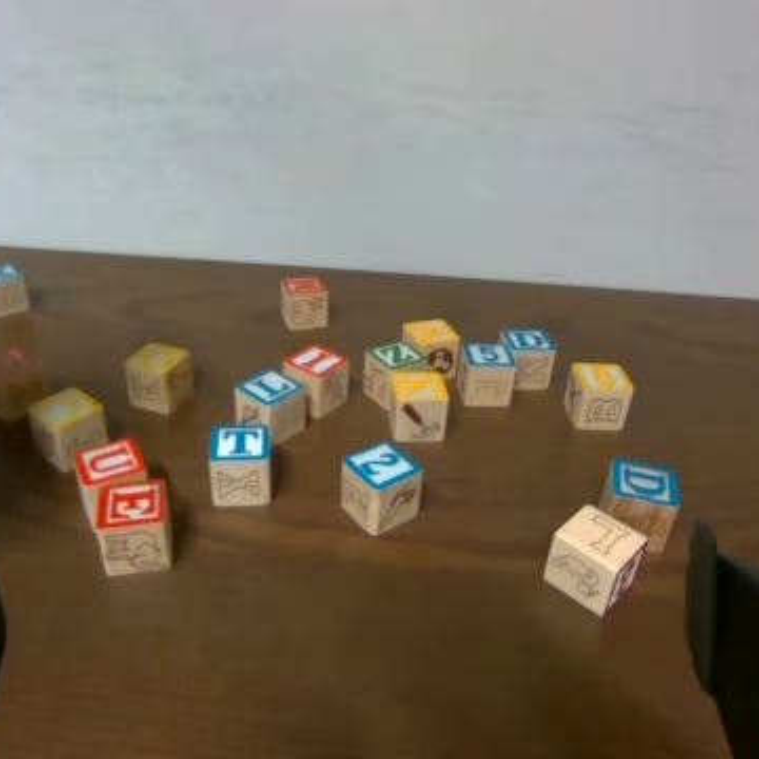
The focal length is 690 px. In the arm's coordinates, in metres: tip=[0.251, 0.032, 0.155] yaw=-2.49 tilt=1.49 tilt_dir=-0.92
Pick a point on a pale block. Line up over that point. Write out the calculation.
Pale block: at (315, 367)
Spot straight below the gripper: below the image
Offset right in the image ≈ -0.017 m
Offset up in the image ≈ 0.299 m
Image right, in the arm's axes = (cos(yaw), sin(yaw)) = (cos(-2.49), sin(-2.49)) = (-0.795, -0.606)
Image up, in the arm's axes = (-sin(yaw), cos(yaw)) = (0.606, -0.795)
Move = offset right × image right + offset up × image up = -0.017 × (-0.795, -0.606) + 0.299 × (0.606, -0.795) = (0.195, -0.227) m
Target = tip + move = (0.251, 0.032) + (0.195, -0.227) = (0.446, -0.195) m
Length of the move = √(0.195² + (-0.227)²) = 0.299 m
Already lined up (within 0.02 m)? 0.299 ≥ 0.02, so no
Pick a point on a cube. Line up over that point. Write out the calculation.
Cube: at (637, 502)
Spot straight below the gripper: below the image
Offset right in the image ≈ 0.139 m
Offset up in the image ≈ 0.189 m
Image right, in the arm's axes = (cos(yaw), sin(yaw)) = (cos(-2.49), sin(-2.49)) = (-0.795, -0.606)
Image up, in the arm's axes = (-sin(yaw), cos(yaw)) = (0.606, -0.795)
Move = offset right × image right + offset up × image up = 0.139 × (-0.795, -0.606) + 0.189 × (0.606, -0.795) = (0.004, -0.234) m
Target = tip + move = (0.251, 0.032) + (0.004, -0.234) = (0.255, -0.202) m
Length of the move = √(0.004² + (-0.234)²) = 0.234 m
Already lined up (within 0.02 m)? 0.234 ≥ 0.02, so no
